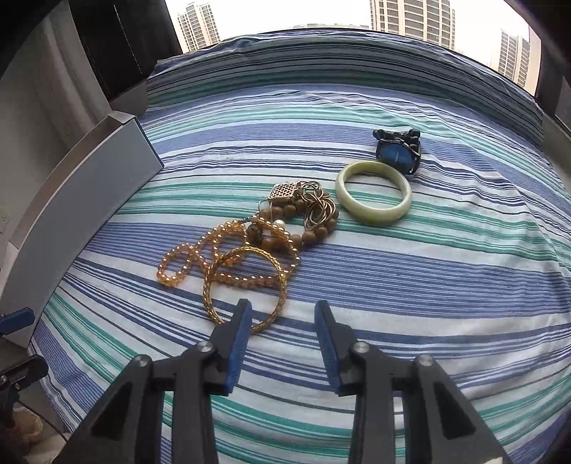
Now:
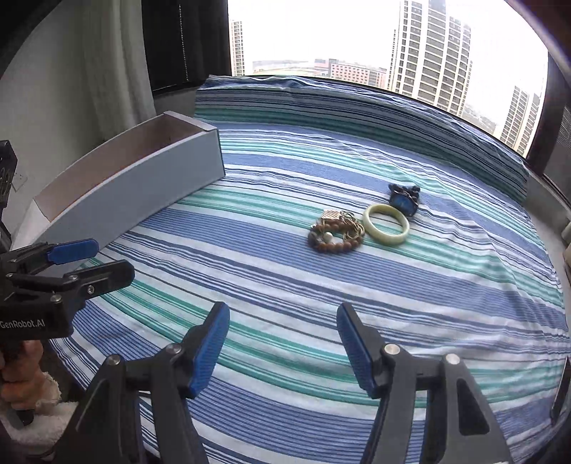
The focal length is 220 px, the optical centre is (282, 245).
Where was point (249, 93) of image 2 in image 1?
[199, 66]
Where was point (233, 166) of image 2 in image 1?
[174, 152]
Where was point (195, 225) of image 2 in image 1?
[126, 239]
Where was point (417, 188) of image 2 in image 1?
[415, 133]
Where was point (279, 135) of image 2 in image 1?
[233, 101]
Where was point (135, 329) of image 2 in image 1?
[85, 371]
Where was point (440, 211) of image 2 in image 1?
[452, 161]
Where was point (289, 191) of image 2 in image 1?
[233, 167]
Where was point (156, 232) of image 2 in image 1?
[95, 254]
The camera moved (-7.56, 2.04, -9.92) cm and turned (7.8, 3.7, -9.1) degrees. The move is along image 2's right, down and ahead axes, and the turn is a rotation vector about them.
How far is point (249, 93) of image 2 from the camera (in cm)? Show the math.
Match in image 1: (199, 66)
Lens distortion: too large to triangulate
Estimated depth: about 54.8 cm
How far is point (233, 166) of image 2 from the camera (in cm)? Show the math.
Match in image 1: (174, 152)
Lens distortion: too large to triangulate
Estimated depth: about 41.7 cm
